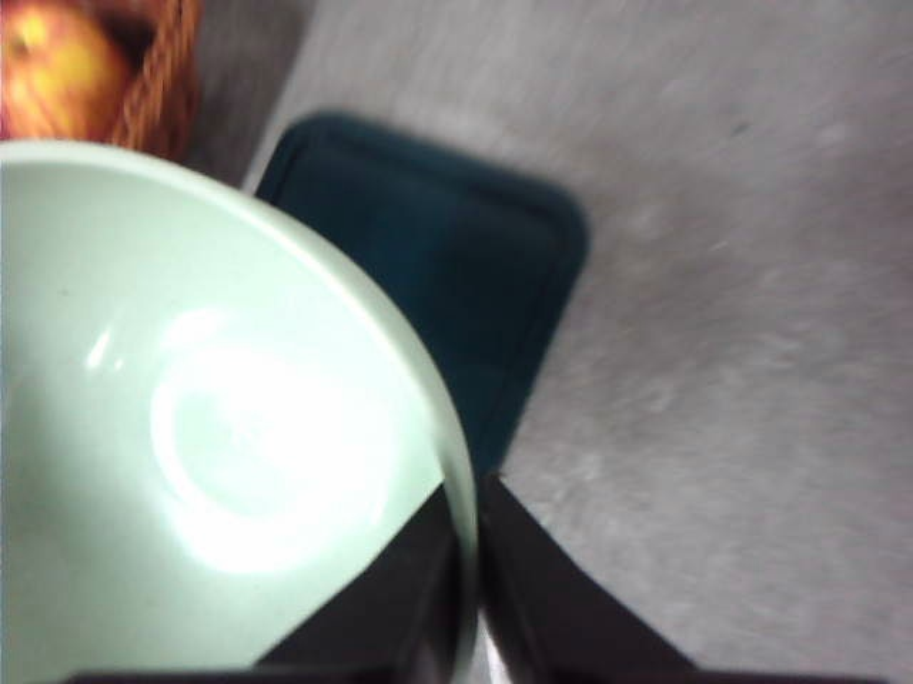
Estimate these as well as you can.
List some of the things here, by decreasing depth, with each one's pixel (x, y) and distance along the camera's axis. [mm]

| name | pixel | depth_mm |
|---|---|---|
| dark teal tray | [484, 261] | 295 |
| brown wicker basket | [160, 104] | 275 |
| red yellow apple | [63, 76] | 274 |

